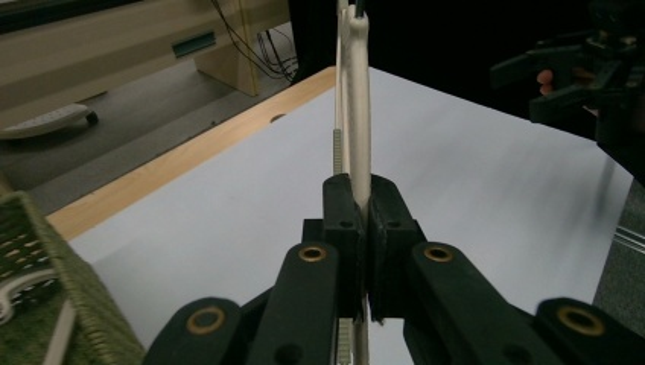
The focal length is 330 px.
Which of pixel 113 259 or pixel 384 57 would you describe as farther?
pixel 384 57

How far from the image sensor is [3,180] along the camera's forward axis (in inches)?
50.47

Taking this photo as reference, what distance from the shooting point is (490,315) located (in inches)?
2.06

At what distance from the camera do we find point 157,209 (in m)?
0.440

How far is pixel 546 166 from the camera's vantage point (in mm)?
475

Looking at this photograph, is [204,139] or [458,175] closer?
[458,175]

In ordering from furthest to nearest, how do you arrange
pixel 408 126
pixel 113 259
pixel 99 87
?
pixel 99 87 → pixel 408 126 → pixel 113 259

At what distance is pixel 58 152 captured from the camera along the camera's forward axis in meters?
1.538

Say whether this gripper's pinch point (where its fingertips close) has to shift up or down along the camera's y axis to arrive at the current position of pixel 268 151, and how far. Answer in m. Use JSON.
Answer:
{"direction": "up", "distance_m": 0.057}

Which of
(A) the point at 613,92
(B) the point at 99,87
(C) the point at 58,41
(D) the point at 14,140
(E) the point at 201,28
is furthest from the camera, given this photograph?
(D) the point at 14,140

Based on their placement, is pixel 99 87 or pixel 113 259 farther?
pixel 99 87

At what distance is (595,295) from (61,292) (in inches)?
22.03

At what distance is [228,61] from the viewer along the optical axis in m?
1.849

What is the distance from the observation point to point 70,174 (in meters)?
1.432

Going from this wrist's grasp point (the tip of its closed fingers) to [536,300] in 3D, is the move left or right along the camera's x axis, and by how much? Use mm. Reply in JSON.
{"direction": "right", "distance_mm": 208}

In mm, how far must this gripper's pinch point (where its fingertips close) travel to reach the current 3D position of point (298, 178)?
367

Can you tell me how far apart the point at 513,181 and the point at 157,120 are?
1.721m

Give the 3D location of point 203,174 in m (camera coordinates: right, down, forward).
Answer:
(-0.178, -0.012, 0.489)

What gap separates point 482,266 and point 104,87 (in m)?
1.486

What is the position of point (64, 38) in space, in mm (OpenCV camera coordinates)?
(-902, -502, 1143)

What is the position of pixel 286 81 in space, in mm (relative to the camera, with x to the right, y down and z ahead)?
(-215, -601, 1959)

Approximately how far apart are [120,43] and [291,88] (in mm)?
977

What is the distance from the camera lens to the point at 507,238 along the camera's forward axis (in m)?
0.390

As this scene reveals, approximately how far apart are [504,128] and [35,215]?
619mm

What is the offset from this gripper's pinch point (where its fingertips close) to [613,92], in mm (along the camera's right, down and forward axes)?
(230, -82, 156)

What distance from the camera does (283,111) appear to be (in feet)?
2.116

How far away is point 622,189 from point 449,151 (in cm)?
22.5
